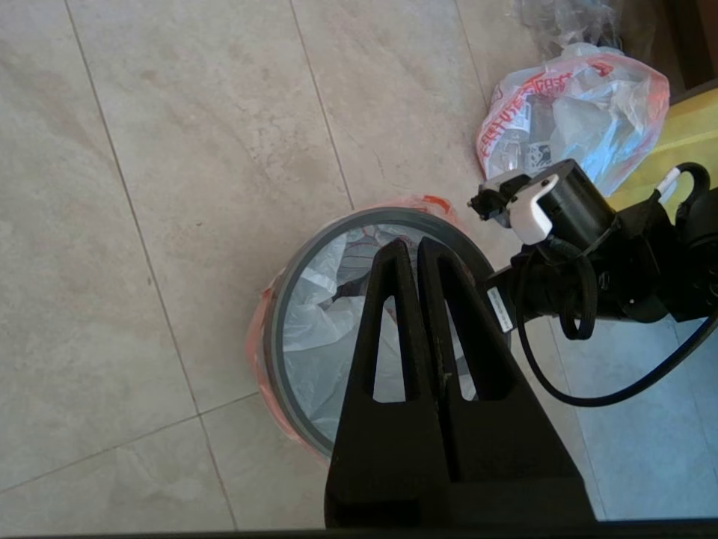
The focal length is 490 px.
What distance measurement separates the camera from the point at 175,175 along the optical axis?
0.685 meters

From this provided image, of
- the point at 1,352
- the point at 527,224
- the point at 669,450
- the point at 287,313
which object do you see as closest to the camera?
the point at 527,224

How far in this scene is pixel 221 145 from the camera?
0.712 m

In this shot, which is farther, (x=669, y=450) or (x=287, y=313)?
(x=669, y=450)

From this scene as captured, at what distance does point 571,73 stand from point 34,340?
0.808m

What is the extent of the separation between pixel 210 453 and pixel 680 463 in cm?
93.1

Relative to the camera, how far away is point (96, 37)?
0.671 m

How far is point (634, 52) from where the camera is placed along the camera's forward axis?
0.862 metres

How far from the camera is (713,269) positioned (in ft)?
0.935

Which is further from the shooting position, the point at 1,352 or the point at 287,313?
the point at 1,352

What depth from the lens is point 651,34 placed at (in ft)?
2.849

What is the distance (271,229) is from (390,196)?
200 millimetres

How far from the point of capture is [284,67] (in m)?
0.756

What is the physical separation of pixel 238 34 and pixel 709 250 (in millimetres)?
690

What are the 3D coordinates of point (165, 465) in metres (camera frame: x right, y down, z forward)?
(-0.257, 0.260, 0.648)

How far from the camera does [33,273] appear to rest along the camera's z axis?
617 millimetres

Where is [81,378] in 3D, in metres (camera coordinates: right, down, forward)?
(-0.354, 0.139, 0.626)

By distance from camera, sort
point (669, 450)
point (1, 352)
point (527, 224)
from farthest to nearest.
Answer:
point (669, 450) > point (1, 352) > point (527, 224)

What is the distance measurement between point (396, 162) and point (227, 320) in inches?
14.35

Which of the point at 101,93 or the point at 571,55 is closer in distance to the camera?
the point at 101,93

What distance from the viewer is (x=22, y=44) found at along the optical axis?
0.639 m

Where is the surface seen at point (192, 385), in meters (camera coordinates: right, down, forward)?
(-0.227, 0.158, 0.667)

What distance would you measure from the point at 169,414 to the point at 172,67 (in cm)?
48.4
